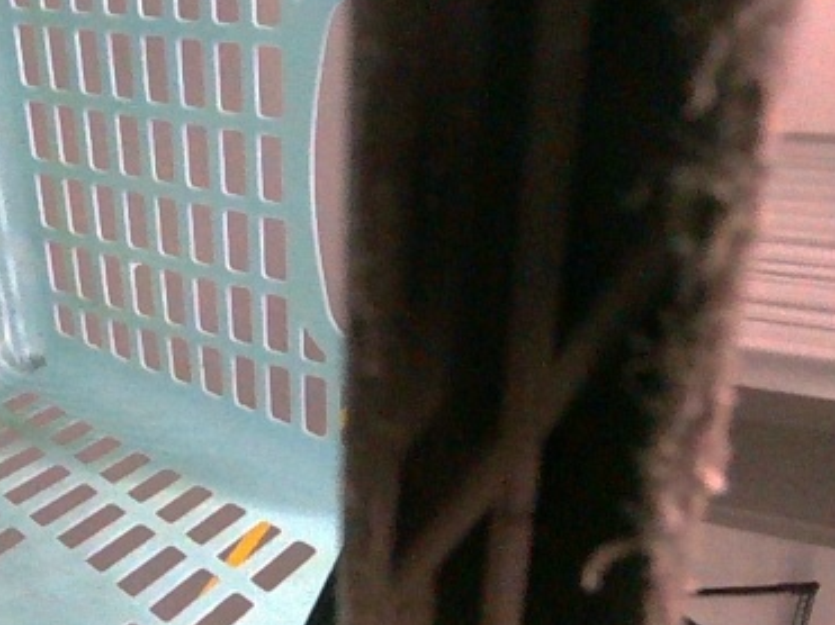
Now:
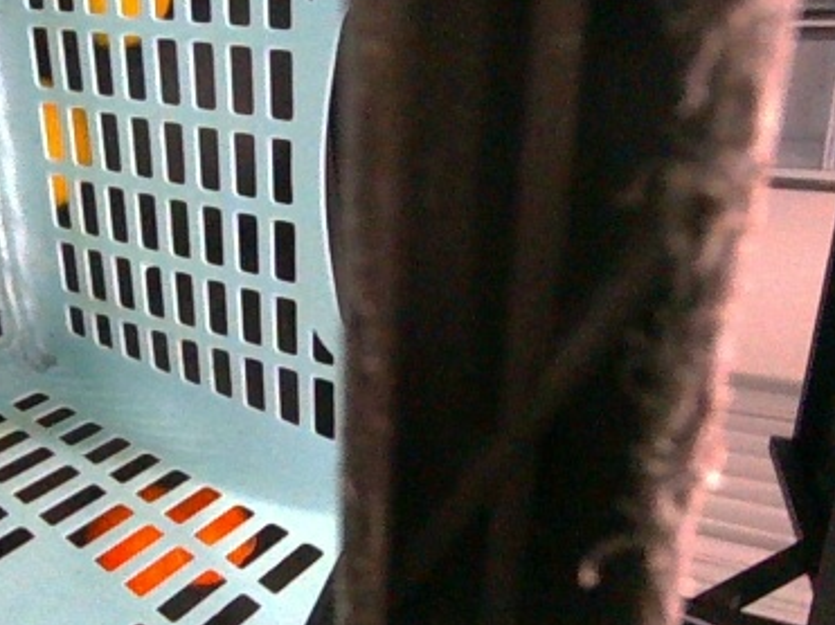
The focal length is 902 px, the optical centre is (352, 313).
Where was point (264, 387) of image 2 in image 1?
[255, 385]
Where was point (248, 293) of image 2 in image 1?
[239, 291]
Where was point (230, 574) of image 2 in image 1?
[223, 573]
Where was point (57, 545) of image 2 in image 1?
[48, 546]
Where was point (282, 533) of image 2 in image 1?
[274, 531]
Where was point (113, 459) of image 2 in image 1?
[104, 459]
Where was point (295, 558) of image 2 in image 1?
[289, 556]
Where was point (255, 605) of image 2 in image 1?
[248, 604]
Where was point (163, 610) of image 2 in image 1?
[155, 610]
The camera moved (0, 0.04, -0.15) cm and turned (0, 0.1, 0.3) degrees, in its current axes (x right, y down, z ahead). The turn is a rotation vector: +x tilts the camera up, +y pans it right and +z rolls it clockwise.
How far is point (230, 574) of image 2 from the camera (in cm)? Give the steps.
Match in image 1: (223, 573)
Lens distortion: small
Corrected for the turn = (223, 573) rotated by (0, -0.1, -0.3) degrees = (223, 574)
Shift in x = 223 - 230 = -7 px, too small to triangulate
Depth: about 27.7 cm
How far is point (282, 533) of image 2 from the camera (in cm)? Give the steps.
Match in image 1: (274, 531)
Lens distortion: small
Corrected for the turn = (274, 531) rotated by (0, -0.1, -0.3) degrees = (274, 531)
Shift in x = 274 - 282 = -8 px, too small to triangulate
Depth: about 29.4 cm
